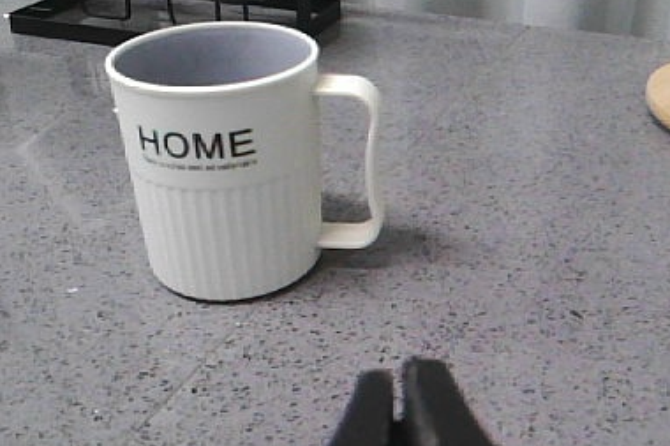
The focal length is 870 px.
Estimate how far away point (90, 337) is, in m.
0.342
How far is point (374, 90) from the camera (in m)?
0.347
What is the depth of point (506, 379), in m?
0.320
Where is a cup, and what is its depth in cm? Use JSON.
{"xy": [226, 163], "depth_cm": 32.7}
